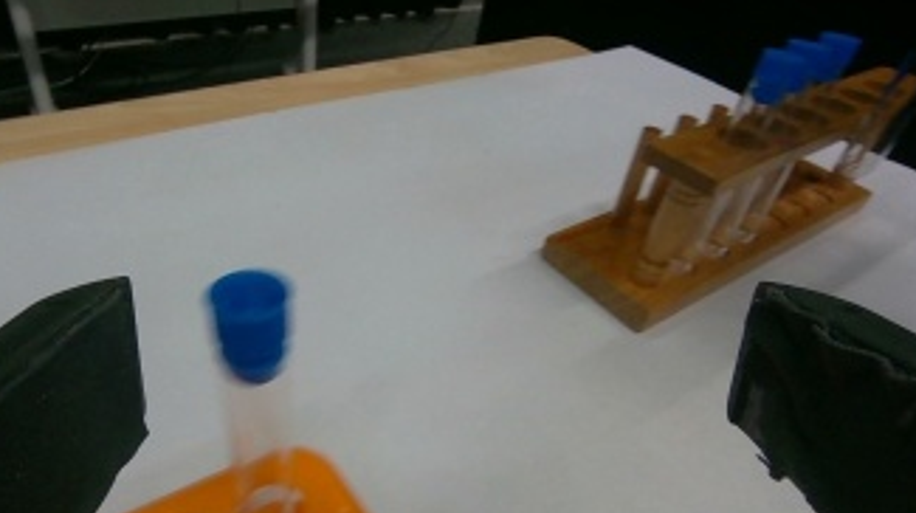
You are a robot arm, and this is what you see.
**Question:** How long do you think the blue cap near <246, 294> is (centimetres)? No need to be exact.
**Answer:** 2

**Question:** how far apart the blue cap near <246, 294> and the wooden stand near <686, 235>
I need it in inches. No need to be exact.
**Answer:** 9

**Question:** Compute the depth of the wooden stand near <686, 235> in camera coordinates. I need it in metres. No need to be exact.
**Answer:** 0.28

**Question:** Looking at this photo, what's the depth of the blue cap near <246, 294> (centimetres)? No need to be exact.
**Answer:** 12

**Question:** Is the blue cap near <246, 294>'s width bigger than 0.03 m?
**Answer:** no

